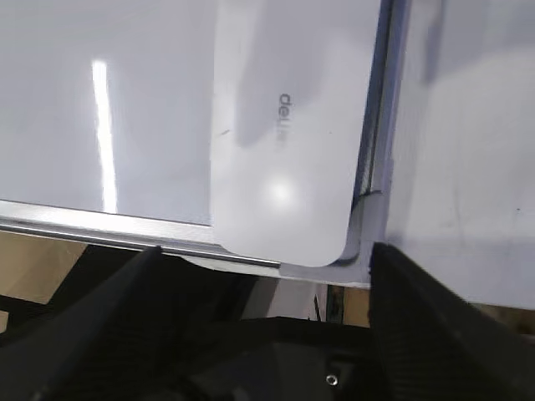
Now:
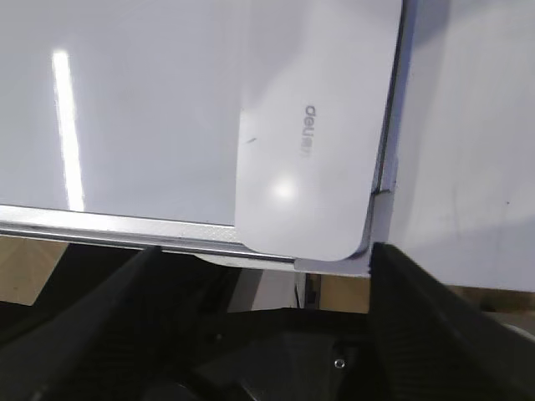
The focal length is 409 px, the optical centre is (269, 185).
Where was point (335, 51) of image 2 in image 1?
[311, 35]
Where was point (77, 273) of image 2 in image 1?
[90, 276]
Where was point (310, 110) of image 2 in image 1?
[284, 99]
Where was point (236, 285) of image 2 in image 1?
[250, 294]
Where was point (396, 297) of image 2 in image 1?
on the gripper
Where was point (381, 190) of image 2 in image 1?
[372, 191]
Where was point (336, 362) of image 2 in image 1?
[328, 378]
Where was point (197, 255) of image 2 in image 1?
[184, 257]
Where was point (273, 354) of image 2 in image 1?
[264, 366]
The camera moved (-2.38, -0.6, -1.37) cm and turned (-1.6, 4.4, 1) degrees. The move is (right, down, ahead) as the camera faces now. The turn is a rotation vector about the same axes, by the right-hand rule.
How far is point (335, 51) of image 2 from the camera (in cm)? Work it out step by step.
In image 1: (311, 35)
Lens distortion: small
Without the rotation = (311, 35) rotated by (1.6, -4.4, -1) degrees = (277, 22)
Parallax in x = 277 - 335 = -58 px
Pixels from centre = 277 - 269 = 8 px
Depth = (focal length * move right - pixels from centre * move ahead) / parallax = (409 * (-2.38) - 8 * (-1.37)) / (-58) = (-973.42 - (-10.96)) / (-58) = -962.46 / (-58) = 16.6 cm
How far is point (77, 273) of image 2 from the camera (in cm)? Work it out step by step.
In image 1: (90, 276)
Lens distortion: small
Without the rotation = (90, 276) rotated by (1.6, -4.4, -1) degrees = (54, 271)
Parallax in x = 54 - 77 = -23 px
Pixels from centre = 54 - 269 = -215 px
Depth = (focal length * move right - pixels from centre * move ahead) / parallax = (409 * (-2.38) - (-215) * (-1.37)) / (-23) = (-973.42 - 294.55) / (-23) = -1267.97 / (-23) = 55.1 cm
